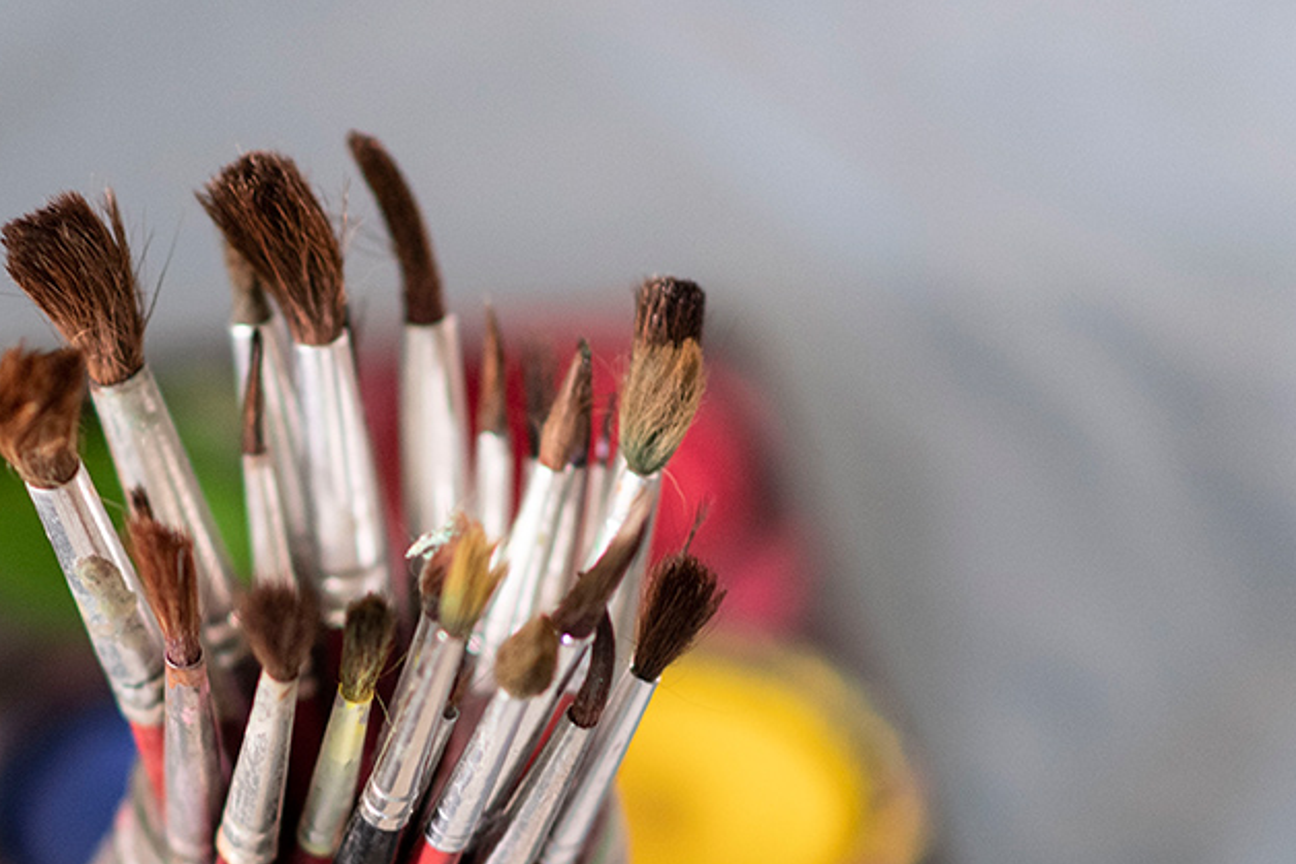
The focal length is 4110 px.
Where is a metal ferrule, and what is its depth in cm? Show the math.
Pixel: (172, 495)
Edges: (120, 380), (242, 656)
Size in the image = √((242 - 120)² + (656 - 380)²) = 302 px
Real size ≈ 3.5 cm
Distance from the camera = focal length × real size / size in the image = 4110 × 3.5 / 302 = 47.6 cm
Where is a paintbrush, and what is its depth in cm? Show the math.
Pixel: (122, 380)
Edges: (48, 203), (242, 662)
Size in the image = √((242 - 48)² + (662 - 203)²) = 498 px
Real size ≈ 5.7 cm
Distance from the camera = focal length × real size / size in the image = 4110 × 5.7 / 498 = 47.0 cm
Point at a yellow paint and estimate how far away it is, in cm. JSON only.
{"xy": [746, 799], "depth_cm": 69.7}
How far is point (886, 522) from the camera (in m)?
0.781
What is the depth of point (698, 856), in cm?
69.0
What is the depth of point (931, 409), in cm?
80.7
